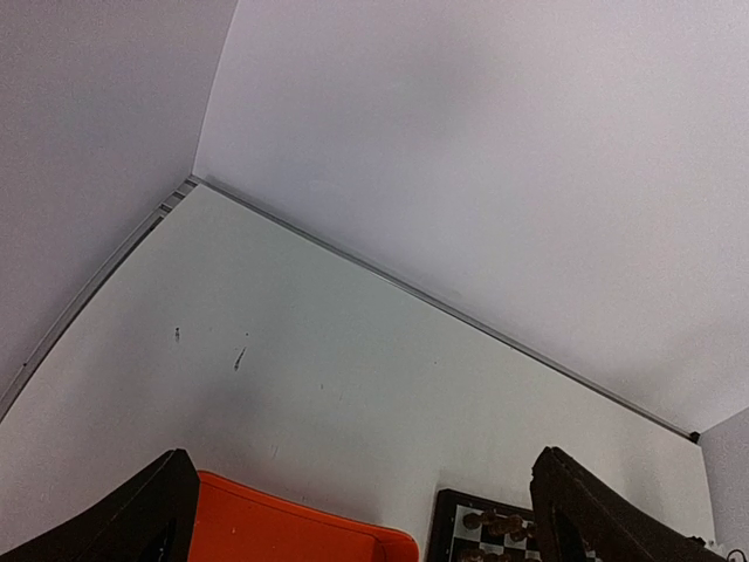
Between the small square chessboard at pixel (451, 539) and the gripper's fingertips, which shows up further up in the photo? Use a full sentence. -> In the photo, the gripper's fingertips appear further up.
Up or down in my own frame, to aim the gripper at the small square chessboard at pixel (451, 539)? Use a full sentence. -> Move down.
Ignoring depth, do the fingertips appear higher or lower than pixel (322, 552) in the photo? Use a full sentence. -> In the photo, the fingertips appear higher than pixel (322, 552).
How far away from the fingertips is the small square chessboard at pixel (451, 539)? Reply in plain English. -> Distance from the fingertips to the small square chessboard: 0.294 metres.
